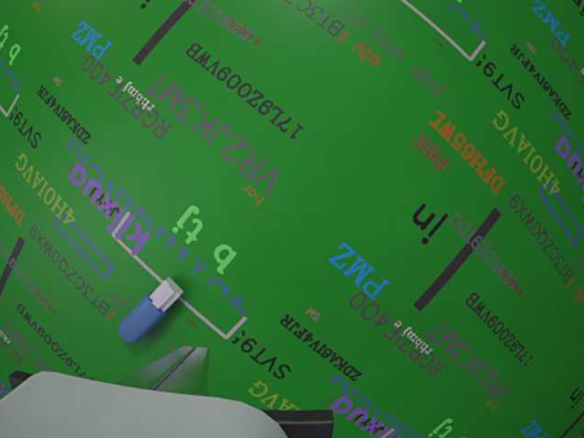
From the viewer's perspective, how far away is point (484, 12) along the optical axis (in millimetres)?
166

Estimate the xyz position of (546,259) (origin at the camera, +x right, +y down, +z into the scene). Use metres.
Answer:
(0.162, 0.025, 0.181)

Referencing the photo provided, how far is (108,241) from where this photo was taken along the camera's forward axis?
18.5 cm

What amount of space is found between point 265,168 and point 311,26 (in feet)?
0.271

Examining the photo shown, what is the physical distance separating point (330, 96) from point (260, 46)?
0.153ft

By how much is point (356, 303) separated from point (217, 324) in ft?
0.258

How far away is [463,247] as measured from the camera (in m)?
0.181

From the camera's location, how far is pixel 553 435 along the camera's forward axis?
195 millimetres

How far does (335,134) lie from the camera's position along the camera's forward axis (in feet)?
0.579

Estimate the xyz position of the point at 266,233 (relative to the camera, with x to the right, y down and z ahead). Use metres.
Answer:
(-0.013, 0.007, 0.183)

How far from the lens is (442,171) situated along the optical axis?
177 mm

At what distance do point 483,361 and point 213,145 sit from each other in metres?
0.210

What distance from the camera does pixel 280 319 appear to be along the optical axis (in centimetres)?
18.7

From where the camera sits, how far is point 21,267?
7.45 inches
